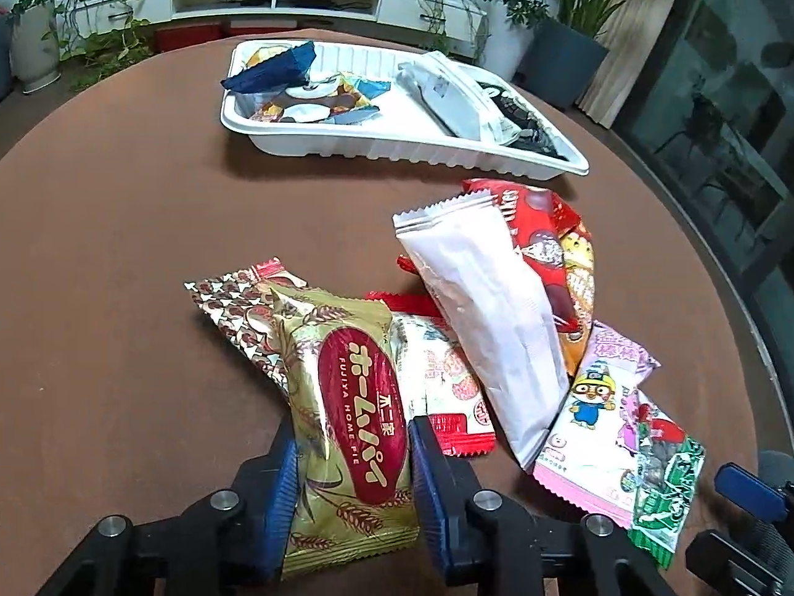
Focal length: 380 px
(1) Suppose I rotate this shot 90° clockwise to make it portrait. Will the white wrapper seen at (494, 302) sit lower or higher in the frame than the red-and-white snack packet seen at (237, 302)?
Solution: lower
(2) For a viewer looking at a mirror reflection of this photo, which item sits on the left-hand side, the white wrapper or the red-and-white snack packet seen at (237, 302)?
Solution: the white wrapper
